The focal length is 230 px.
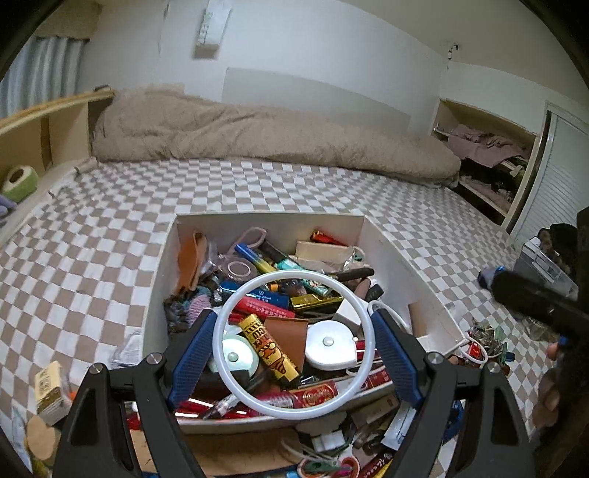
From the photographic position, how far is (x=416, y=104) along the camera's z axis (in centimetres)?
110.8

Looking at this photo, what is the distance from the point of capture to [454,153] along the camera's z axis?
1072 mm

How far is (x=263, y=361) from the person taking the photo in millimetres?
197

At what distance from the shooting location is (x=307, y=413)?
0.08 metres

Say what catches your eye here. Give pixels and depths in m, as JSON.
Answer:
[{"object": "open box", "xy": [387, 254], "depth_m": 0.324}, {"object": "checkered bed", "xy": [110, 221], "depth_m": 0.395}]

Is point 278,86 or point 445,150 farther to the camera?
point 445,150

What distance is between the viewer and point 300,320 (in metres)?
0.23

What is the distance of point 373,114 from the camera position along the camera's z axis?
1124 millimetres

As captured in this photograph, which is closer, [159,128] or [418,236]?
[418,236]

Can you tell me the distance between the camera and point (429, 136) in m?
1.13

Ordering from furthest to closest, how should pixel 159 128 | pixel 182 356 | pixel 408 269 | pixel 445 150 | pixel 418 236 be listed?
pixel 445 150
pixel 159 128
pixel 418 236
pixel 408 269
pixel 182 356

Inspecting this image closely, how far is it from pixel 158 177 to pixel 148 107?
363 millimetres

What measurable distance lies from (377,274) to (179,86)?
1133 millimetres

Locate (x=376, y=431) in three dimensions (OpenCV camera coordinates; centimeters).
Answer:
(9.5, 20.3, 18.3)

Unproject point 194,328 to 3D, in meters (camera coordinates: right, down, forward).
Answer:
(-0.044, 0.035, 0.091)

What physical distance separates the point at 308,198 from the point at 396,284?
0.42 meters

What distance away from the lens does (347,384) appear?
0.615 ft

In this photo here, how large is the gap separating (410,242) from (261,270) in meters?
0.45
